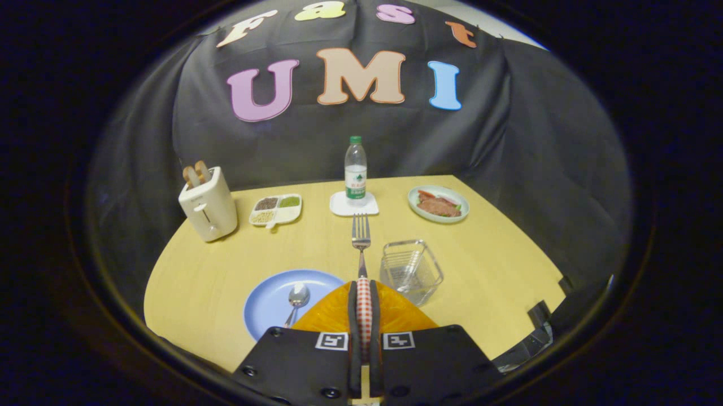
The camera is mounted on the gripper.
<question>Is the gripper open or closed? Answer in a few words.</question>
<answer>Closed, around a fork's handle</answer>
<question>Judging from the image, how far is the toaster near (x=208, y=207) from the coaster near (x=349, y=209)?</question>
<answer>39.0 cm</answer>
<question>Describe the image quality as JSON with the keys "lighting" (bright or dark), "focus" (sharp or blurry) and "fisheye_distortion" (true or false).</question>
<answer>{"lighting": "bright", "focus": "sharp", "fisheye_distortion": true}</answer>
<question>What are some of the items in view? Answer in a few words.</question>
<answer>Toaster, bottle, fork, spoon, plates, divided dish, basket, letters</answer>
